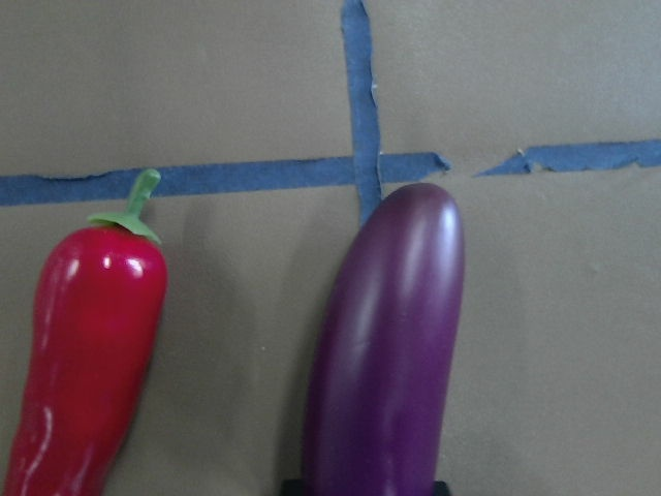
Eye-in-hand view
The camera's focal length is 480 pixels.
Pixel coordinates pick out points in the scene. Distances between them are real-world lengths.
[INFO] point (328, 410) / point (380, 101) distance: 10.5 cm
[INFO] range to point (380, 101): 17.0 cm
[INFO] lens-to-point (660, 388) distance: 17.8 cm
